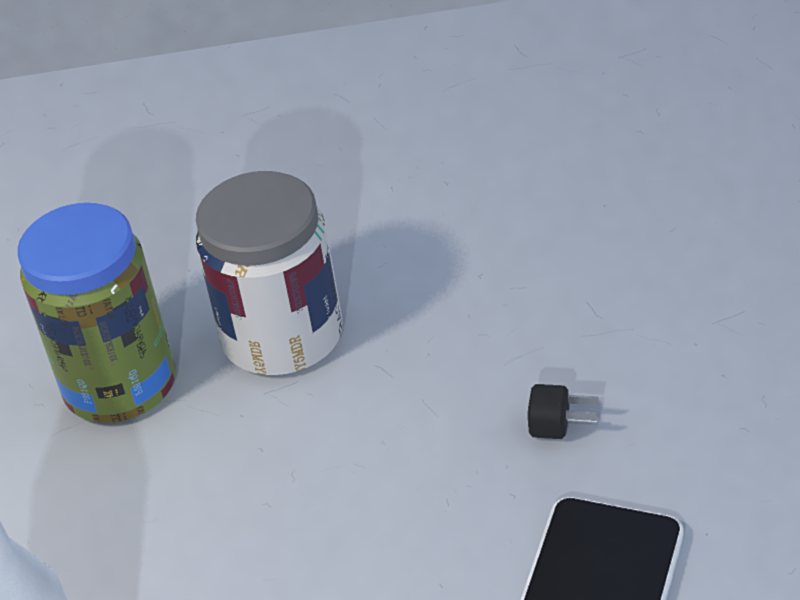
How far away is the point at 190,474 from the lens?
106.3 centimetres

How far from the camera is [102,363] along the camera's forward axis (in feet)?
3.464

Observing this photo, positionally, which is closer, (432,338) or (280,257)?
(280,257)

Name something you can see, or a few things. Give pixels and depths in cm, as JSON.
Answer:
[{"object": "jar", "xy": [96, 312], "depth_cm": 102.7}]

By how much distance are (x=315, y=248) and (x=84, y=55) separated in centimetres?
202.4

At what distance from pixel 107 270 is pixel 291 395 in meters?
0.154

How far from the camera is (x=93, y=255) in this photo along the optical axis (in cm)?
102.1

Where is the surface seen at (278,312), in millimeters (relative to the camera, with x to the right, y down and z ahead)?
(-75, 8, 1070)

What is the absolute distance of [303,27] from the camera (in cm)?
297.6

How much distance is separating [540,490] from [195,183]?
38.6 centimetres

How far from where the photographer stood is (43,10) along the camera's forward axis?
3097mm

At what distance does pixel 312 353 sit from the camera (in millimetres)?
1104

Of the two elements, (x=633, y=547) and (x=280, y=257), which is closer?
(x=633, y=547)

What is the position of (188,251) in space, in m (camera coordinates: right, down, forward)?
(-0.148, -0.034, 1.210)

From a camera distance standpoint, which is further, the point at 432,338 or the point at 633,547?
the point at 432,338

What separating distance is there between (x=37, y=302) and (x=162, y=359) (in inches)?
3.79

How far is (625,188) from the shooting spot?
1.210 metres

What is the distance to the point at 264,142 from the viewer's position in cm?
128.9
